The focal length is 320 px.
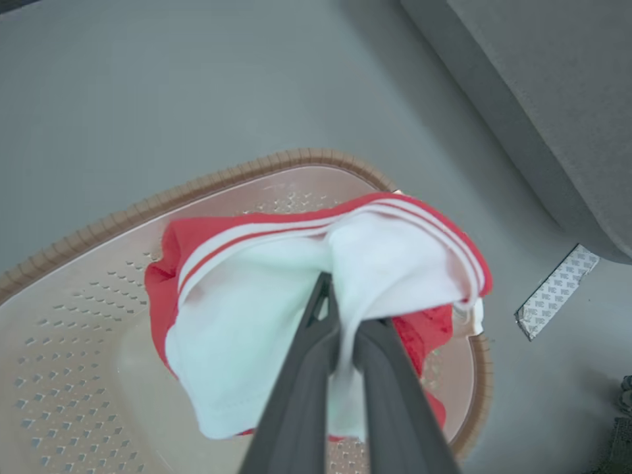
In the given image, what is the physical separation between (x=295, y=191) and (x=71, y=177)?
245 millimetres

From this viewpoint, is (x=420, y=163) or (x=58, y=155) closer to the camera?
(x=58, y=155)

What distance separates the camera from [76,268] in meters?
0.199

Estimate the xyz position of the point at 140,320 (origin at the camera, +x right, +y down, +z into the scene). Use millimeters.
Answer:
(-160, 77, 299)

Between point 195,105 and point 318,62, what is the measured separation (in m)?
0.163

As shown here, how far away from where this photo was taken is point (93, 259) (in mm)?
201

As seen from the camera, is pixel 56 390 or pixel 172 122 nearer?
pixel 56 390

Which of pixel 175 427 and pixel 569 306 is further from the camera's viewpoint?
pixel 569 306

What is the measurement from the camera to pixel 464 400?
0.201 metres

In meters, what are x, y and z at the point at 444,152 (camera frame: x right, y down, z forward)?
(0.167, -0.111, 0.413)

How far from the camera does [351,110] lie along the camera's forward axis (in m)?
0.406

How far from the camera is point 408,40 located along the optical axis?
443mm

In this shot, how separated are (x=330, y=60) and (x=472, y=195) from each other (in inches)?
9.97

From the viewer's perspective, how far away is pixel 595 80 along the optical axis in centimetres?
25.3

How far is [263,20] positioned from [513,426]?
0.586 m

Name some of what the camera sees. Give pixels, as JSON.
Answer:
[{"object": "garment", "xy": [245, 315]}]

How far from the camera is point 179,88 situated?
0.376 metres

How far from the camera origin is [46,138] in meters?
0.339
